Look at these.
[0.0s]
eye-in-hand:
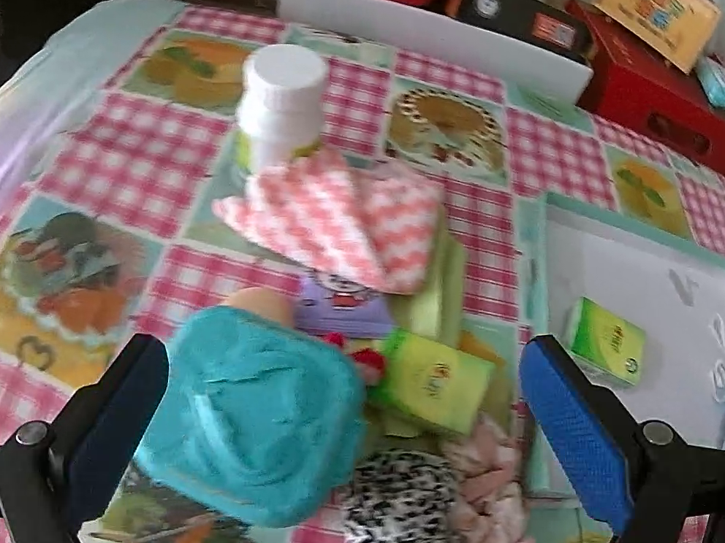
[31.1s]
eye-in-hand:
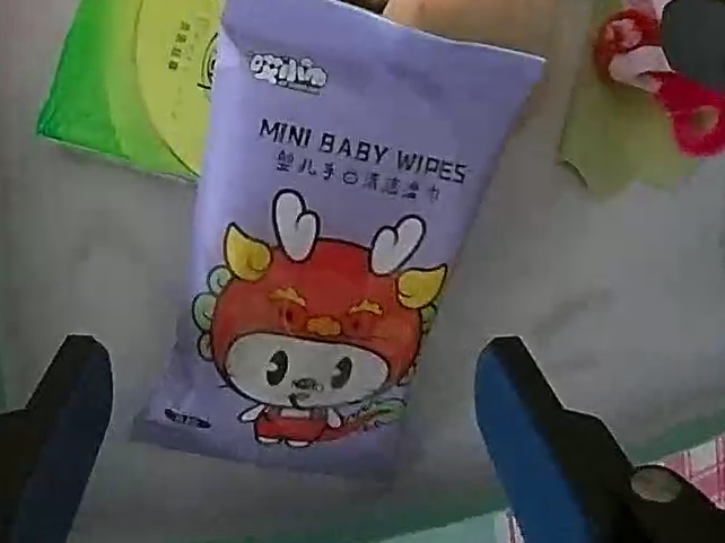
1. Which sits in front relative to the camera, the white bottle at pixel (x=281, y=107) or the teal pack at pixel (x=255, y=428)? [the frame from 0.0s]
teal pack
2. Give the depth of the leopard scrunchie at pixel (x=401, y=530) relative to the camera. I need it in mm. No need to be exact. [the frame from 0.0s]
167
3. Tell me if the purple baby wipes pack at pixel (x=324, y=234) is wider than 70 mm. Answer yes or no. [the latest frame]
No.
